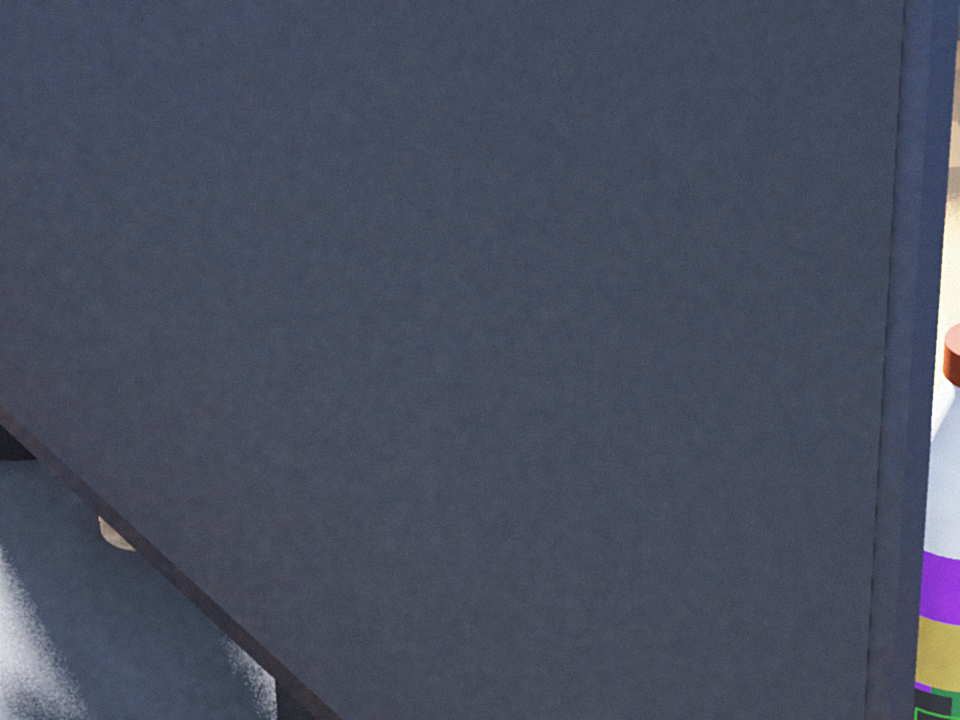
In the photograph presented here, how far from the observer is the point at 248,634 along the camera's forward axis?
1.12 m

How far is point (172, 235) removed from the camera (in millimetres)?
1073

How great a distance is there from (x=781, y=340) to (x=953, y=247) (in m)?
0.78

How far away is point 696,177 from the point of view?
0.80 meters

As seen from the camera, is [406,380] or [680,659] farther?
[406,380]

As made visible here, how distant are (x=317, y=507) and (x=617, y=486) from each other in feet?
0.62

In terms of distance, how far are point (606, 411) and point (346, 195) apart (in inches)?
5.27

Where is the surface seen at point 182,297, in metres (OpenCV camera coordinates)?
(-0.102, -0.021, 1.082)

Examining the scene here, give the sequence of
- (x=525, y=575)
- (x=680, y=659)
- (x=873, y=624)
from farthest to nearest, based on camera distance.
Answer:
(x=525, y=575) → (x=680, y=659) → (x=873, y=624)

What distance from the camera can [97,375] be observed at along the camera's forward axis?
3.825 ft

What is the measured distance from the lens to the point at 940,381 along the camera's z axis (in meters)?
1.44

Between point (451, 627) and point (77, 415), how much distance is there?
0.26 meters

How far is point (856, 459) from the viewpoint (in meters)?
0.78

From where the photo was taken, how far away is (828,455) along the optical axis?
2.576ft

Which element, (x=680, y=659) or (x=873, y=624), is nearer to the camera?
(x=873, y=624)

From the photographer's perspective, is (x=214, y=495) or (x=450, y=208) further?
(x=214, y=495)

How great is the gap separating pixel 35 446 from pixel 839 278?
1.808 feet

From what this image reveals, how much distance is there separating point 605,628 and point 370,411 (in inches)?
4.91

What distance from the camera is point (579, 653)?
0.92 meters

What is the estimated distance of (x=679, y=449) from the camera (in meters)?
0.84

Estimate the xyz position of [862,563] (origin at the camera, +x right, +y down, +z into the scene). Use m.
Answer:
(0.095, 0.051, 0.787)

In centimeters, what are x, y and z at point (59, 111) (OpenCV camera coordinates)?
(-14.9, -8.8, 112.3)

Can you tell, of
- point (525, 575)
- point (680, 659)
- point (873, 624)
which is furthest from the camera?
point (525, 575)
